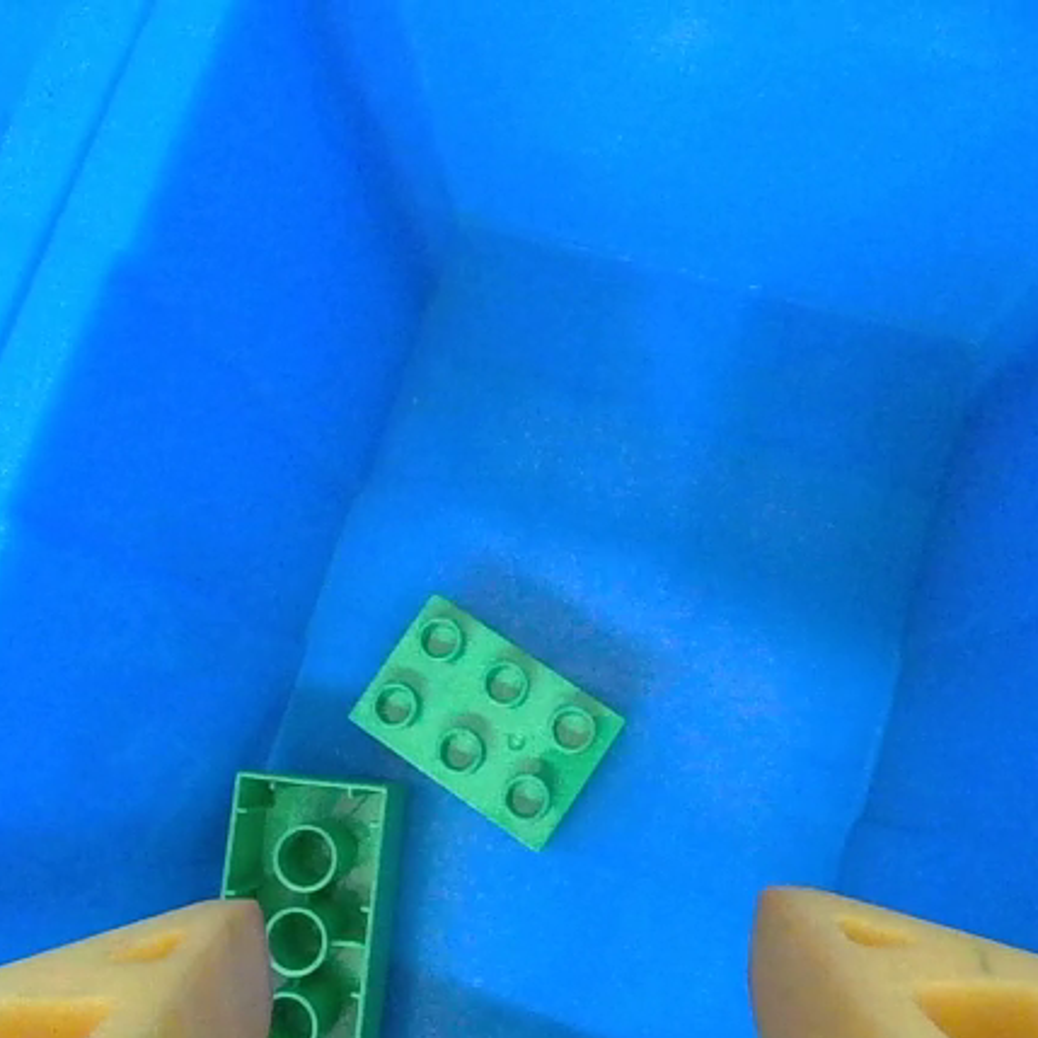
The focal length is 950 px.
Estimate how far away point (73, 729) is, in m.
0.137
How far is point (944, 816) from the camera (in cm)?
15.4
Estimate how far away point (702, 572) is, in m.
0.212
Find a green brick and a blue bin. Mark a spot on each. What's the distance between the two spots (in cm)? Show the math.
Green brick: pixel (460, 702), depth ≈ 19.1 cm
Blue bin: pixel (794, 361), depth ≈ 21.8 cm
Gap across the image ≈ 10.7 cm
Depth gap = 21.8 - 19.1 = 2.7 cm
Distance = sqrt(gap across the image^2 + depth gap^2) = sqrt(10.7^2 + 2.7^2) = 11.0 cm
